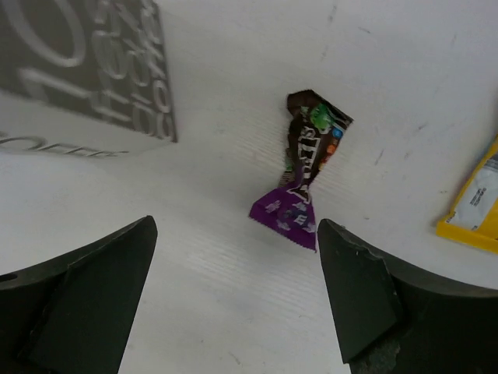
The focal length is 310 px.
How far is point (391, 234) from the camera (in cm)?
27.2
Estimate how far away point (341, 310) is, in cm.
11.4
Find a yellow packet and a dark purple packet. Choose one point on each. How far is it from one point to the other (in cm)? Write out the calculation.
Yellow packet: at (471, 224), depth ≈ 24.3 cm
Dark purple packet: at (319, 125), depth ≈ 24.6 cm
Difference across the image ≈ 14.6 cm
Depth difference = 24.6 - 24.3 = 0.3 cm
Total distance = √(difference across the image² + depth difference²) = √(14.6² + 0.3²) = 14.6 cm
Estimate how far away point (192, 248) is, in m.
0.286
